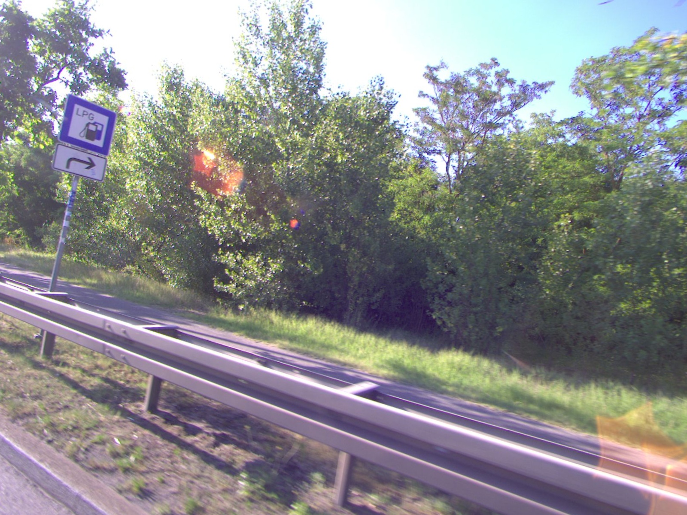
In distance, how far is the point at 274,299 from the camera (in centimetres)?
1020

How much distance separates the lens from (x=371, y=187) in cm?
999

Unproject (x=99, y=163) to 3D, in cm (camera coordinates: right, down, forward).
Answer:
(-325, -120, 579)

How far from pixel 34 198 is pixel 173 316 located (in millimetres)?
28766

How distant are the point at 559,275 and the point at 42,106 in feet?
34.5

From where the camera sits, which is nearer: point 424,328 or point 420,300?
point 420,300

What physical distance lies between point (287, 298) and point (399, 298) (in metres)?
3.43

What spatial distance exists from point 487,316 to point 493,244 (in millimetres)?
1413

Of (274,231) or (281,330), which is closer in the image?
(281,330)

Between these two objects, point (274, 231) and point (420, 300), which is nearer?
point (274, 231)

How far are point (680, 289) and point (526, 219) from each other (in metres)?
3.20

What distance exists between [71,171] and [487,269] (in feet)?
25.6

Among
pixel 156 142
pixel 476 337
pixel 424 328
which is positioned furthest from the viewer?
pixel 424 328

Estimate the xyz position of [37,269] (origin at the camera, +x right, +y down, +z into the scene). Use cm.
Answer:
(-1143, 46, 1620)

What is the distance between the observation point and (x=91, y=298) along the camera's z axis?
34.2 ft

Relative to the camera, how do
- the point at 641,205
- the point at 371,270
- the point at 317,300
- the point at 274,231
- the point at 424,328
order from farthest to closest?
the point at 424,328, the point at 317,300, the point at 371,270, the point at 274,231, the point at 641,205

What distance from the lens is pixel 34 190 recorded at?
32.2 meters

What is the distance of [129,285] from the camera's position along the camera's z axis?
12926mm

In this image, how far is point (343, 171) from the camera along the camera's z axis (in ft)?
34.6

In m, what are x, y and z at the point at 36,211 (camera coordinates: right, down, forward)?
(-22.83, -3.27, 32.40)

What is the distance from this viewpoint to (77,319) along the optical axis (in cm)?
727

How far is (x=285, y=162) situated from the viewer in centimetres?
1098

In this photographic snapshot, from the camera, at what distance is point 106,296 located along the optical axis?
1114 cm
